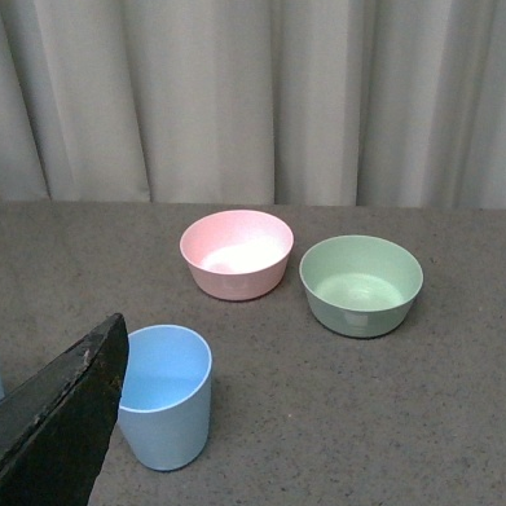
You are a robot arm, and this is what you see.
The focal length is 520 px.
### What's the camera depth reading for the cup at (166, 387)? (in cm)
40.6 cm

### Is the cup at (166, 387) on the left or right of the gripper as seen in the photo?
Left

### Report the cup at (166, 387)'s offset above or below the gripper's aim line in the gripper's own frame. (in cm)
25.4 cm down

